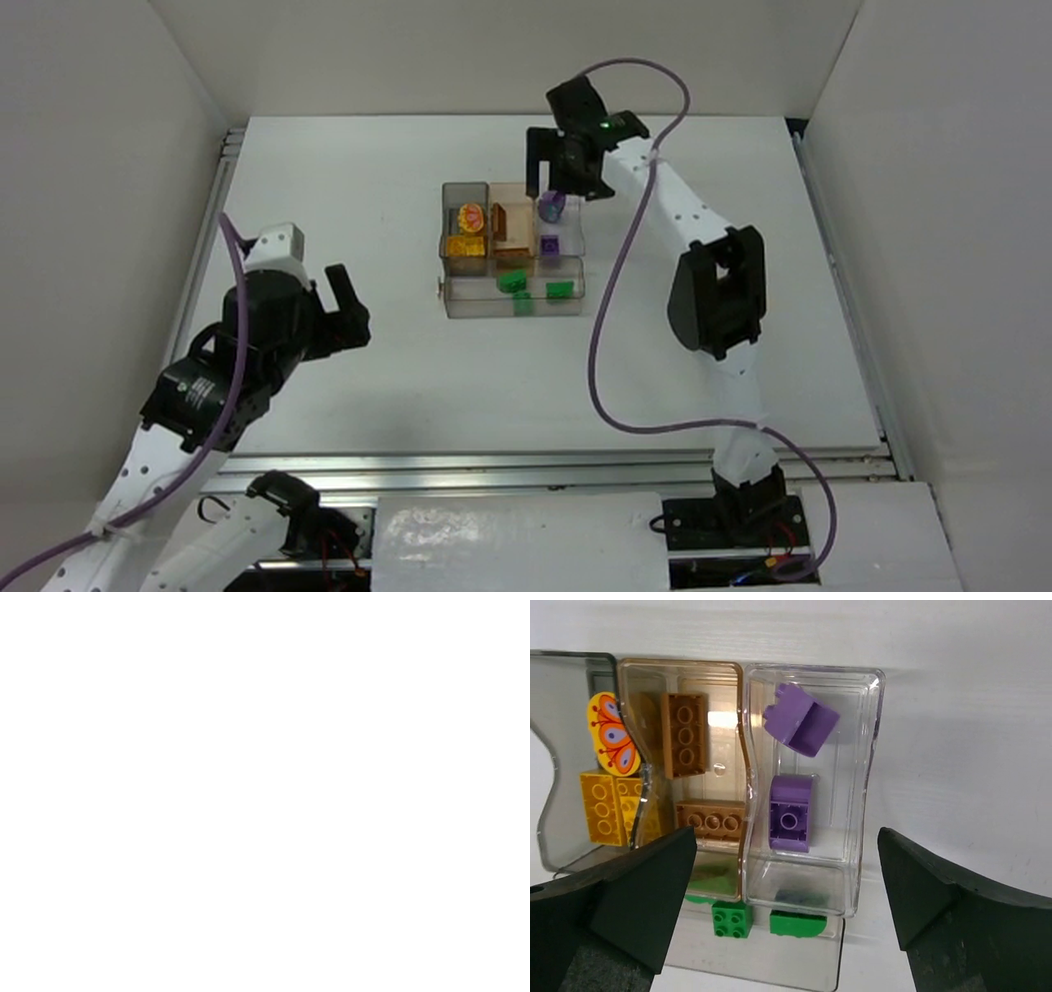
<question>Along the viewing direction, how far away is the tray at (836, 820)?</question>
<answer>about 26.7 cm</answer>
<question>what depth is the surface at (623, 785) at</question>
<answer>about 25.9 cm</answer>
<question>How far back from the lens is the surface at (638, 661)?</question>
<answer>about 19.0 cm</answer>
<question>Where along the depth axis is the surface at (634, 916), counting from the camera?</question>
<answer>about 9.6 cm</answer>
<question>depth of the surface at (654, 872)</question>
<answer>about 10.7 cm</answer>
